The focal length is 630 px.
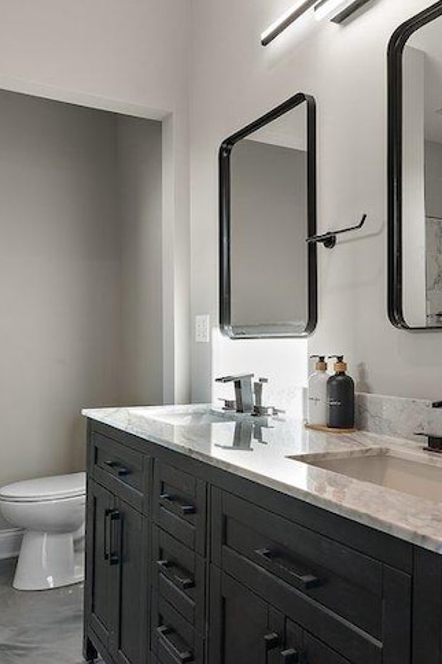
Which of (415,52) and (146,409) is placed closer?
(415,52)

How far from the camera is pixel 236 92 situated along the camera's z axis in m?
2.48

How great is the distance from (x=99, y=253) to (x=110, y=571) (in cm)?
208

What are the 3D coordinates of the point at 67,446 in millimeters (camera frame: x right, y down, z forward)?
(-851, 638, 3474)

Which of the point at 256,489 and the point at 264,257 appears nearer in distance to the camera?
the point at 256,489

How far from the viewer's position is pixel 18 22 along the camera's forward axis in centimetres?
250

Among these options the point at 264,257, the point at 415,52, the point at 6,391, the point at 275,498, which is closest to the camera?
the point at 275,498

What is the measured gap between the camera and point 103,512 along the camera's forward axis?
79.0 inches

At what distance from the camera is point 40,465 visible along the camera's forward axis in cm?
339

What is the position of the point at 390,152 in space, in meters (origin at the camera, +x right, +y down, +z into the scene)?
(0.44, -0.47, 1.65)

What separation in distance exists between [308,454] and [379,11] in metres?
1.21

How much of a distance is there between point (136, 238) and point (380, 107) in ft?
6.44

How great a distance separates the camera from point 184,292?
2848 millimetres

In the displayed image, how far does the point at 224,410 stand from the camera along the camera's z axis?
2.35 m

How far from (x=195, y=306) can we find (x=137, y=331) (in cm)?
76

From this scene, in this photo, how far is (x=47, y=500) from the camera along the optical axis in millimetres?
2762

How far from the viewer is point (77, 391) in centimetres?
352

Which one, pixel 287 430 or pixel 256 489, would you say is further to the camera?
pixel 287 430

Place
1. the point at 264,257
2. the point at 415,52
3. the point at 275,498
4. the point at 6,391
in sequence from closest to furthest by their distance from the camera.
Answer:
1. the point at 275,498
2. the point at 415,52
3. the point at 264,257
4. the point at 6,391

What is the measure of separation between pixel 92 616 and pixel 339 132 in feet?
5.77

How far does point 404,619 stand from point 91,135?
10.8 ft

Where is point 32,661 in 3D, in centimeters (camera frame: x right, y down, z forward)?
(-66, 116, 218)

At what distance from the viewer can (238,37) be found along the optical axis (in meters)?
2.48
